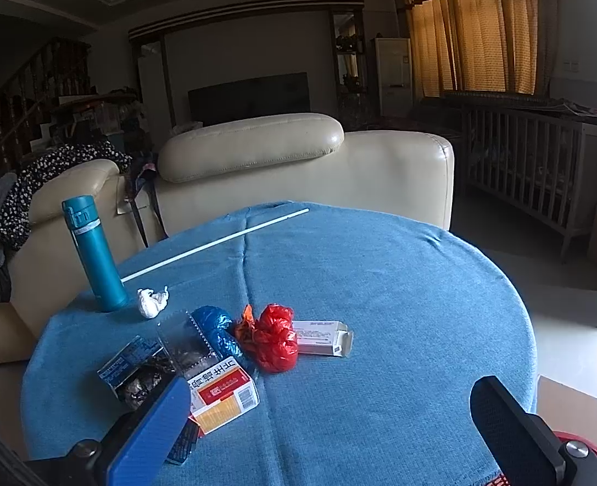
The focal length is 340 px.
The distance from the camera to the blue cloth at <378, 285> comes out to 54.0 cm.
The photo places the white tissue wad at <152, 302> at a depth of 53.3 cm.
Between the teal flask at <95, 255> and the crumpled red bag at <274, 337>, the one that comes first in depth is the crumpled red bag.
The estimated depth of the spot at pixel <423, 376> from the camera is 35.1 cm.
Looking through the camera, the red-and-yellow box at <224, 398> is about 32.2 cm away.
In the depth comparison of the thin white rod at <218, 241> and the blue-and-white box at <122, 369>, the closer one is the blue-and-white box.
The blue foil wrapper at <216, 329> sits 40.2 cm from the camera.
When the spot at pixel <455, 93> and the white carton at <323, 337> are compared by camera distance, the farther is the spot at pixel <455, 93>.
